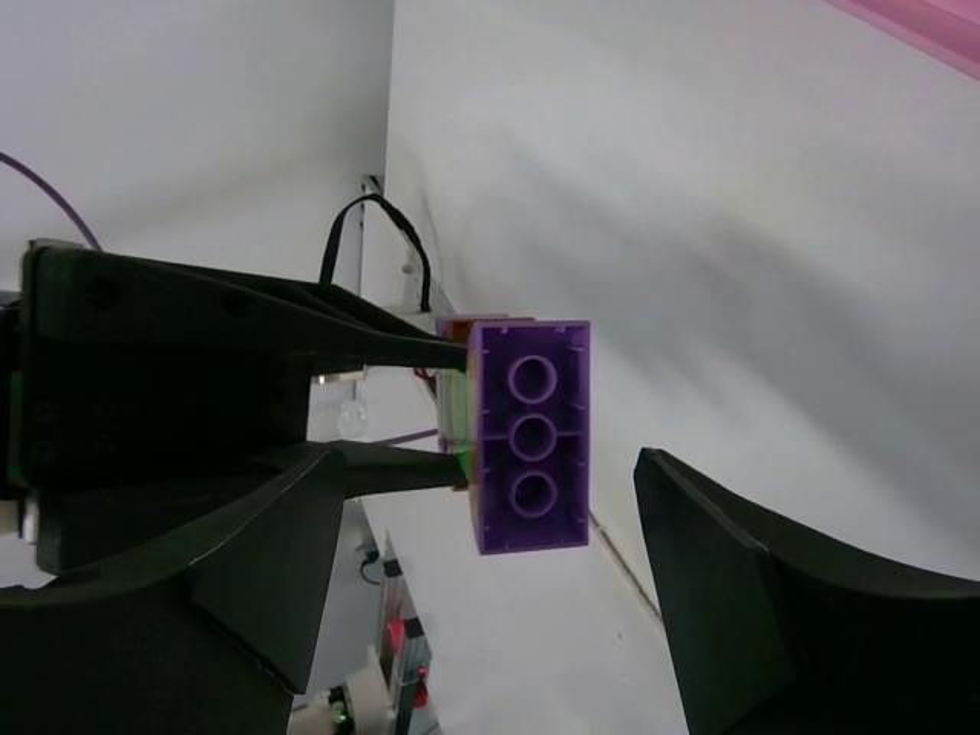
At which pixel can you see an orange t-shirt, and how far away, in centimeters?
No orange t-shirt in view, so I can't say.
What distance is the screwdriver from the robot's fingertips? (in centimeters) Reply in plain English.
I can't see the screwdriver here.
